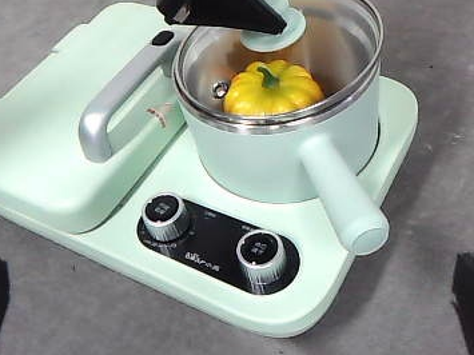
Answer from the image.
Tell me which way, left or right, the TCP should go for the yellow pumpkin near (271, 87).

Right

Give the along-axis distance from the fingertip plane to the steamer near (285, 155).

28.3cm

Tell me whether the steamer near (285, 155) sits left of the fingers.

No

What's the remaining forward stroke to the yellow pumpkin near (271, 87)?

35.4cm

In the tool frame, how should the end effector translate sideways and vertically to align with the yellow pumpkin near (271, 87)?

Right by 3.3cm; down by 6.8cm

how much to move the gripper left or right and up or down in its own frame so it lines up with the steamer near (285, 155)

Right by 3.9cm; down by 9.6cm

